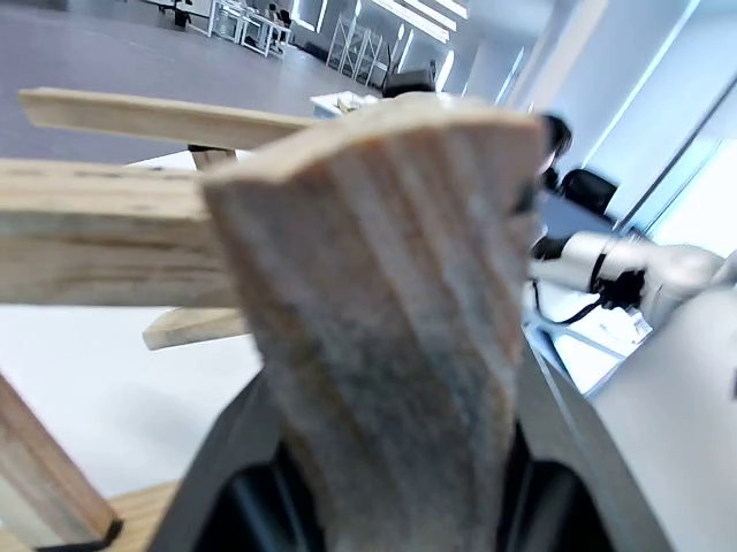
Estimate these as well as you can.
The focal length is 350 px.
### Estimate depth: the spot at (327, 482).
Roughly 0.060 m

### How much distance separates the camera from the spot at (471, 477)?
Roughly 0.060 m

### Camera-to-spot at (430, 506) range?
Roughly 0.063 m

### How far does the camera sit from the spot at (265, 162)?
Roughly 0.044 m

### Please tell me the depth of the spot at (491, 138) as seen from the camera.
Roughly 0.046 m

